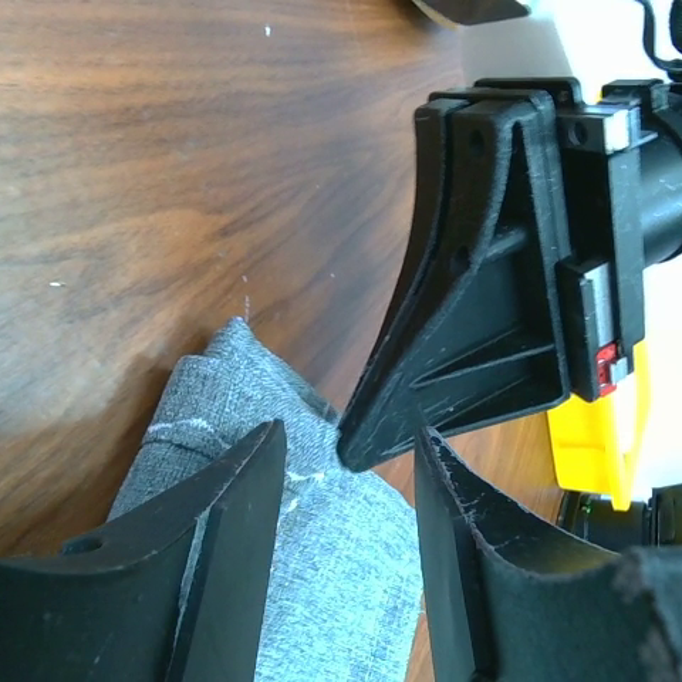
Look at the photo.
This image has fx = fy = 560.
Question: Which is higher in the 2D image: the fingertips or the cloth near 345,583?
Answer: the fingertips

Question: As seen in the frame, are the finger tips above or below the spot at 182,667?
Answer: above

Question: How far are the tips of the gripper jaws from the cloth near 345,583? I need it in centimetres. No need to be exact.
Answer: 9 centimetres

